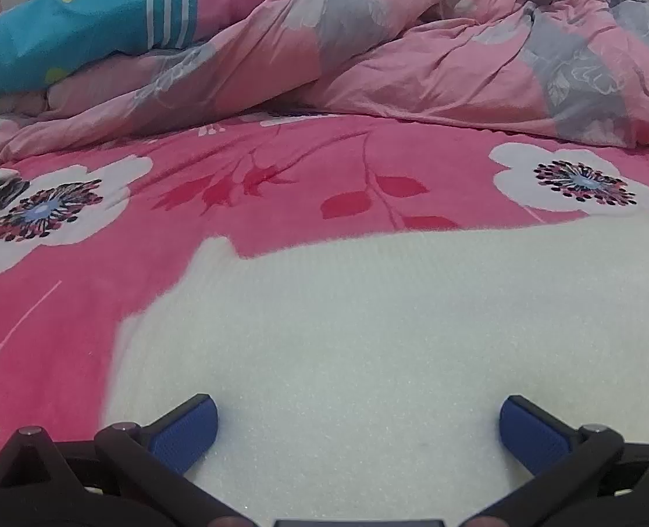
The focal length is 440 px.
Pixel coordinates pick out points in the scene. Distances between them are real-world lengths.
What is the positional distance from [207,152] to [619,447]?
0.479 m

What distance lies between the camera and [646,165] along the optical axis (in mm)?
509

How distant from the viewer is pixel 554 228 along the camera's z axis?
271 millimetres

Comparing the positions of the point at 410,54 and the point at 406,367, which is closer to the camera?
the point at 406,367

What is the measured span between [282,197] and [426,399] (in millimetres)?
266

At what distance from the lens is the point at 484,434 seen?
129mm

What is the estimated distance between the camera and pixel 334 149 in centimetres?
48.5

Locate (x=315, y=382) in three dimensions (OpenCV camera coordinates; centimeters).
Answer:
(-0.4, 4.3, 15.2)

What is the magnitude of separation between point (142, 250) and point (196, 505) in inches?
10.59

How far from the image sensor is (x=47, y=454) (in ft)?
0.237

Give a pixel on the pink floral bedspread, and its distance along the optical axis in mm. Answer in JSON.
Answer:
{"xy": [297, 182], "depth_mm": 406}

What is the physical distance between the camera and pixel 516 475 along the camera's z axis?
0.114 m

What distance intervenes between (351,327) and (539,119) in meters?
0.527

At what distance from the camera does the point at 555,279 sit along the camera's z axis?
211mm

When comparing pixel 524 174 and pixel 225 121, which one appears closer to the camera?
pixel 524 174

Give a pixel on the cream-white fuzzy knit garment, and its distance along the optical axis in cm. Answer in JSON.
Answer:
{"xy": [383, 333], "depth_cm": 17.5}

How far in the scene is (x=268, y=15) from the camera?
21.05 inches

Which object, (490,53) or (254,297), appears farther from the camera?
(490,53)

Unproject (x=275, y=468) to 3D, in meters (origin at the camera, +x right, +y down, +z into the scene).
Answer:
(-0.016, 0.063, 0.123)
